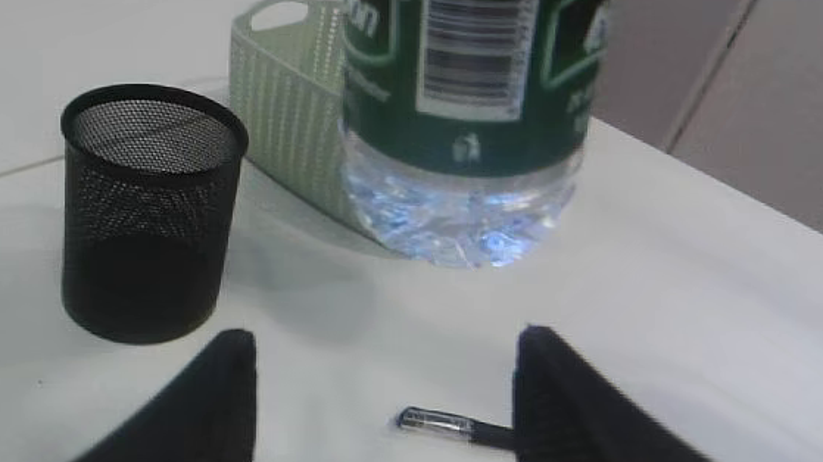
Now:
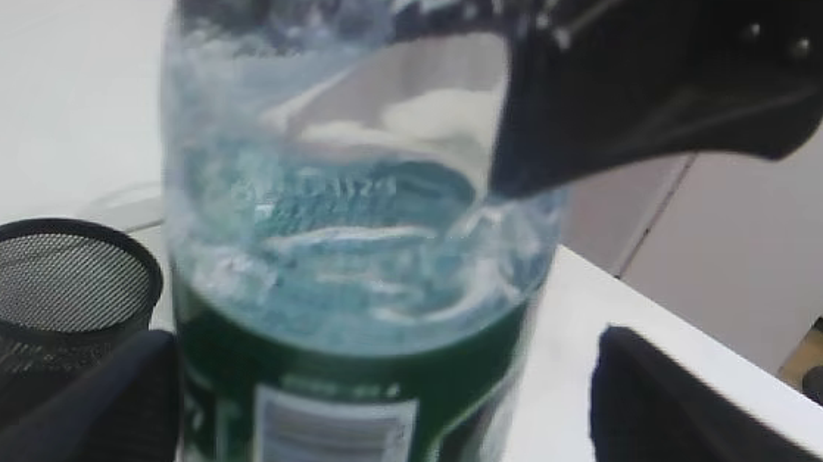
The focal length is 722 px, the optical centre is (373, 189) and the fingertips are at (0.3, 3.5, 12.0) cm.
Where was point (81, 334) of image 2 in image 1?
[178, 176]
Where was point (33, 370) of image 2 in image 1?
[133, 230]
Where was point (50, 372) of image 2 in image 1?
[151, 236]
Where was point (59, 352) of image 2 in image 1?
[160, 193]
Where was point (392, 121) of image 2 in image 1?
out of view
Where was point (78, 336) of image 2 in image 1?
[175, 177]
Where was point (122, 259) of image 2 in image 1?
[207, 122]
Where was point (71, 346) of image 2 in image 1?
[171, 188]
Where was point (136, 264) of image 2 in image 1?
[220, 126]
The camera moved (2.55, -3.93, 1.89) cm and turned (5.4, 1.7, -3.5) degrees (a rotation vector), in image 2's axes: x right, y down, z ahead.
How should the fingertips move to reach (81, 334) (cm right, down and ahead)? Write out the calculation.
Match in image 1: (178, 176)
Lens distortion: small
Corrected for the turn = (178, 176) rotated by (-5.4, -1.7, 3.5) degrees = (153, 232)
Parallax in y = 232 − 334 = -102 px
Pixels from centre = 232 − 189 = 43 px
Depth = (focal length × move down − pixels from centre × move ahead) ÷ parallax = (722 × (-3.93) − 43 × 1.89) ÷ (-102) = (-2837.46 − 81.27) ÷ (-102) = -2918.73 ÷ (-102) = 28.6 cm
Right of the camera = (x − centre x) × depth ÷ focal length = (81 − 373) × 28.6 ÷ 722 = -11.6 cm
Down from the camera = (y − centre y) × depth ÷ focal length = (334 − 189) × 28.6 ÷ 722 = 5.7 cm
Offset = (right, down, depth) − fingertips = (-11.6, 5.7, 28.6) − (0.3, 3.5, 12.0) = (-11.9, 2.2, 16.6) cm
Would closing now pinch that exact spot? no
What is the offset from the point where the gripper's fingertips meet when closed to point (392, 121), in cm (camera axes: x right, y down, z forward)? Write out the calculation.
Match in image 1: out of view, so can't triangulate
Depth ≈ 10.0 cm
Right of the camera = (x − centre x) × depth ÷ focal length = (392 − 373) × 10.0 ÷ 722 = 0.3 cm
Down from the camera = (y − centre y) × depth ÷ focal length = (121 − 189) × 10.0 ÷ 722 = -0.9 cm
Offset = (right, down, depth) − fingertips = (0.3, -0.9, 10.0) − (0.3, 3.5, 12.0) = (0.0, -4.4, -2.0) cm
Would closing now pinch that exact spot? no
